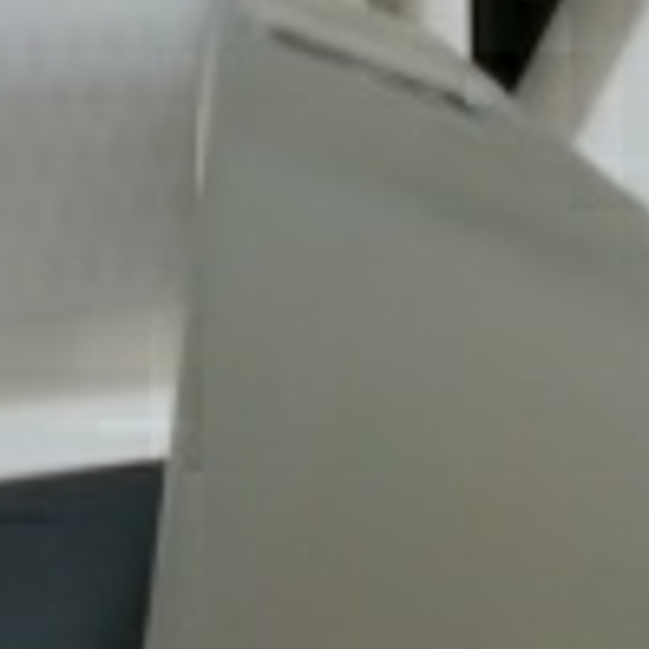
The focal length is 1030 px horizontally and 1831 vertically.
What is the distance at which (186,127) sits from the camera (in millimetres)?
180

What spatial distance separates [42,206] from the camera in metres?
0.180

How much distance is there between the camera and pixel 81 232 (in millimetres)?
182

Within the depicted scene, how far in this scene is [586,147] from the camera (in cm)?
16.1

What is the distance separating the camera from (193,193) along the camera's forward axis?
18.2cm

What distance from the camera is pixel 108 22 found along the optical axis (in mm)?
176

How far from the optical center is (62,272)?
7.19 inches

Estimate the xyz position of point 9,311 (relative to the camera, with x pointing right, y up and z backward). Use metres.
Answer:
(-0.056, 0.001, -0.183)

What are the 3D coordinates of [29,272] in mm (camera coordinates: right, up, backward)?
(-53, 5, -182)

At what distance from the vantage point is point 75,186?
18.0 centimetres

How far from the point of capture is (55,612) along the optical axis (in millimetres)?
198
